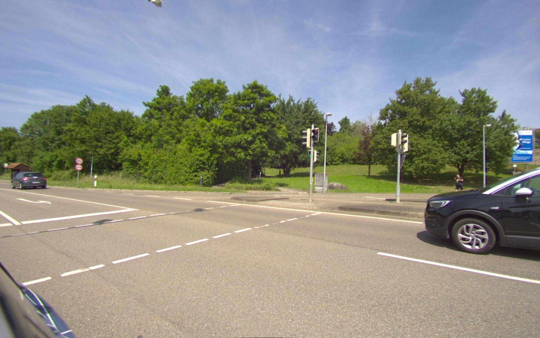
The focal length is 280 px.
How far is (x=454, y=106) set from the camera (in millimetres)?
32623

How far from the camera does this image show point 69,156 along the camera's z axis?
41.4m

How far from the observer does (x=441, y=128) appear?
103 ft

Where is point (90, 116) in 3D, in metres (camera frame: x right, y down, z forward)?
(-24.46, -7.00, 39.24)

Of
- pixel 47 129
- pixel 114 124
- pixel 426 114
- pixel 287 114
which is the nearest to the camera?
pixel 426 114

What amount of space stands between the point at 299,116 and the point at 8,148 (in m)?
62.6

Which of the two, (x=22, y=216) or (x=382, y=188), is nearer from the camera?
(x=22, y=216)

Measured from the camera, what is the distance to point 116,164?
129 feet

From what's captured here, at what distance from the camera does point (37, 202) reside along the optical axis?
1422 cm

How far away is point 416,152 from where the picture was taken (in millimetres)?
30973

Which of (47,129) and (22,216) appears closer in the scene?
(22,216)

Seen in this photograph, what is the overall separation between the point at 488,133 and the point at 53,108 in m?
71.7

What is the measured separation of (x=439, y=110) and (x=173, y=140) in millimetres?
31473

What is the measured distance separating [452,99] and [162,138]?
35.9 m

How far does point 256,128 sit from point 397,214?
17.5 metres

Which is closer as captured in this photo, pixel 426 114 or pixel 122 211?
pixel 122 211

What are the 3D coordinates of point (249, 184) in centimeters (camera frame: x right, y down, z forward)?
(-160, 151, 2698)

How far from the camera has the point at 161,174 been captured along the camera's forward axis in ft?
99.2

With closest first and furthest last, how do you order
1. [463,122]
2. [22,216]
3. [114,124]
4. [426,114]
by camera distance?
[22,216] < [463,122] < [426,114] < [114,124]

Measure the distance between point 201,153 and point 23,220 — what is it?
66.5ft

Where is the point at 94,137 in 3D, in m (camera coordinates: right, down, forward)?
(-23.07, -4.04, 37.87)

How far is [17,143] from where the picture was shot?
178 feet

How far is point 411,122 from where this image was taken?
32.3 metres
